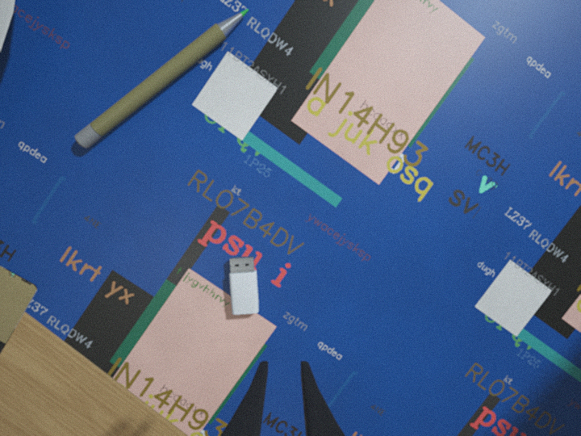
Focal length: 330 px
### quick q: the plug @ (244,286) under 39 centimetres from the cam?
yes

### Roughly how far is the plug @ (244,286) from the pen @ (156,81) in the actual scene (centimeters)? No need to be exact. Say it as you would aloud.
thirteen centimetres

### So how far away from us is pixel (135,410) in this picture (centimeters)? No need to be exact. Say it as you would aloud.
twenty-one centimetres

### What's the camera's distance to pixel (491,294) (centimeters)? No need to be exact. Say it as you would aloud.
twenty-one centimetres

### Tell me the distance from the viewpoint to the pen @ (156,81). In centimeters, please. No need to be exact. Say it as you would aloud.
nineteen centimetres

